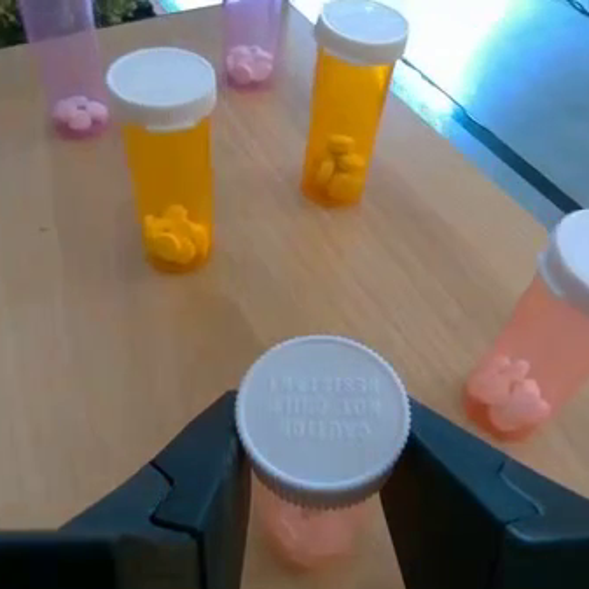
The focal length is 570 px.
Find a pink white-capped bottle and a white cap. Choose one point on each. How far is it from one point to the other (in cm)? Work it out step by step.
Pink white-capped bottle: pixel (62, 34), depth ~ 19.2 cm
White cap: pixel (320, 411), depth ~ 8.5 cm
Offset across the image ~ 13.5 cm
Depth offset = 19.2 - 8.5 = 10.7 cm
Total distance = sqrt(offset across the image**2 + depth offset**2) = sqrt(13.5**2 + 10.7**2) = 17.2 cm
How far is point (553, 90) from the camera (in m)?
2.104
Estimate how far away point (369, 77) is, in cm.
16.3
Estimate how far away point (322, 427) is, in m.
0.084
